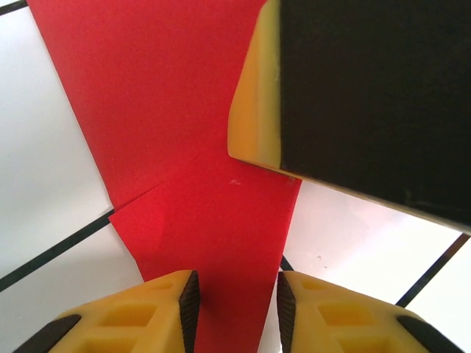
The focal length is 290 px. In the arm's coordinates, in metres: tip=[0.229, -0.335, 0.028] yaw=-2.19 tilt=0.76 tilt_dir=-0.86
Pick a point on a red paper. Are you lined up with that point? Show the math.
Red paper: pixel (216, 220)
Spot straight below the gripper: (227, 280)
Offset right in the picture ≈ -0.005 m
Offset up in the picture ≈ 0.022 m
Picture right, in the arm's axes = (cos(yaw), sin(yaw)) = (cos(-2.19), sin(-2.19)) = (-0.580, -0.814)
Picture up, in the arm's axes = (-sin(yaw), cos(yaw)) = (0.814, -0.580)
Move = offset right * picture right + offset up * picture up = -0.005 * (-0.580, -0.814) + 0.022 * (0.814, -0.580) = (0.021, -0.009) m
Target = tip + move = (0.229, -0.335) + (0.021, -0.009) = (0.250, -0.344) m
Distance to move = sqrt(0.021^2 + (-0.009)^2) = 0.023 m
Lined up (within 0.02 m)? 0.023 >= 0.02, so no
